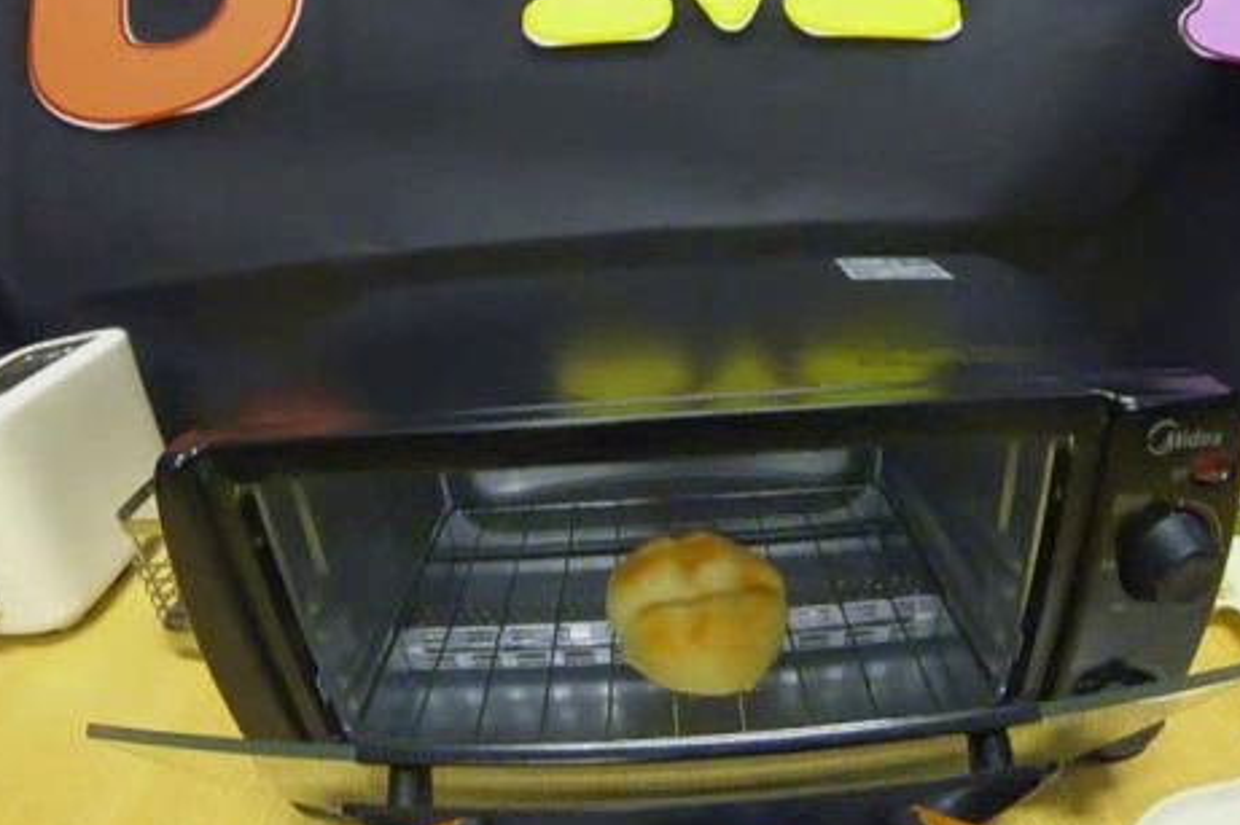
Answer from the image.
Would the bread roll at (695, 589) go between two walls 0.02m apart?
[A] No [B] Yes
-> [A] No
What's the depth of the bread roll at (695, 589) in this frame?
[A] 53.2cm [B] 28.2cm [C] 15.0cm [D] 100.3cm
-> [B] 28.2cm
